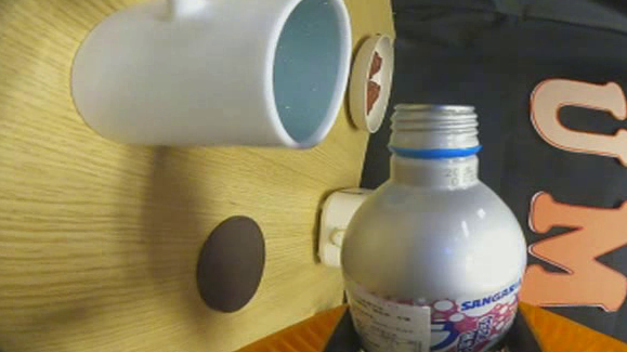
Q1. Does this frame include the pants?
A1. nope

Q2. Where in the image do you see a dark round coaster, and how far from the camera (in centimeters)?
A2. <232, 264>, 29.1 centimetres

Q3. Depth of the silver bottle from the viewer (centimeters)?
A3. Estimated at 9.3 centimetres.

Q4. So how far away from us is the surface at <623, 78> in this picture (centimeters)?
A4. I'd estimate 64.5 centimetres.

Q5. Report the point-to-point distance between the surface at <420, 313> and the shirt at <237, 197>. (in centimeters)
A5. I can't find the shirt in this picture.

